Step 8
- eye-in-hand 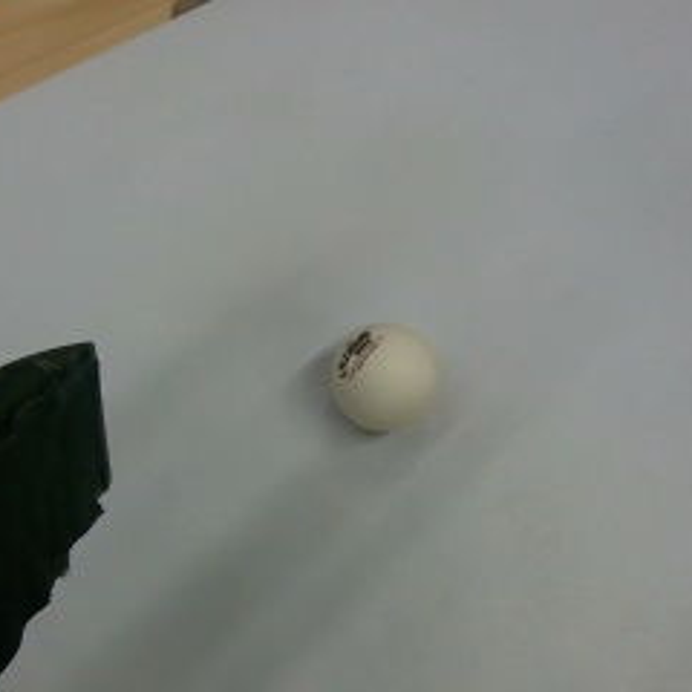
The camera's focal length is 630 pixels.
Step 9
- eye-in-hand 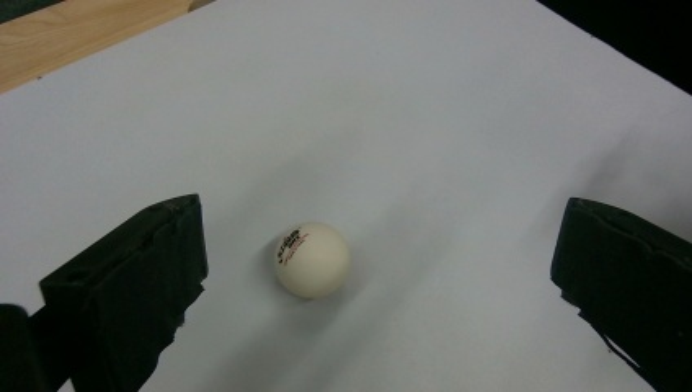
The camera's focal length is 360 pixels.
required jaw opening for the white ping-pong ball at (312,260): 0.039 m
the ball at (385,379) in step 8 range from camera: 0.216 m
